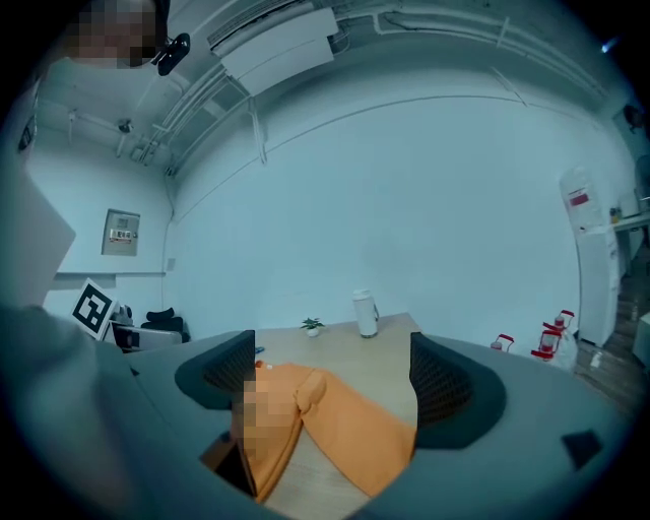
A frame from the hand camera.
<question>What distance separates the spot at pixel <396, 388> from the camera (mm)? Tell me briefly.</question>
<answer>About 264mm.</answer>
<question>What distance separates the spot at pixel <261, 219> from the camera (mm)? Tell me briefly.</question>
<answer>About 1056mm.</answer>
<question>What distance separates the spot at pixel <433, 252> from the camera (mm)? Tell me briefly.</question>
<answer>About 718mm.</answer>
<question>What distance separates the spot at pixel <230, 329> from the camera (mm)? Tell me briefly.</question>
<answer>About 1128mm.</answer>
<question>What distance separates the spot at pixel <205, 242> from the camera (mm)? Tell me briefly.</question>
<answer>About 1268mm.</answer>
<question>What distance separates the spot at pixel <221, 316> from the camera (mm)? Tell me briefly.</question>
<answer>About 1162mm.</answer>
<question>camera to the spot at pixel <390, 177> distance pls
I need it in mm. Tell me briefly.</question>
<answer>Depth: 798mm.</answer>
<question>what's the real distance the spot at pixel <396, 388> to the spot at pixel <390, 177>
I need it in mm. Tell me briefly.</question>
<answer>They're about 960mm apart.</answer>
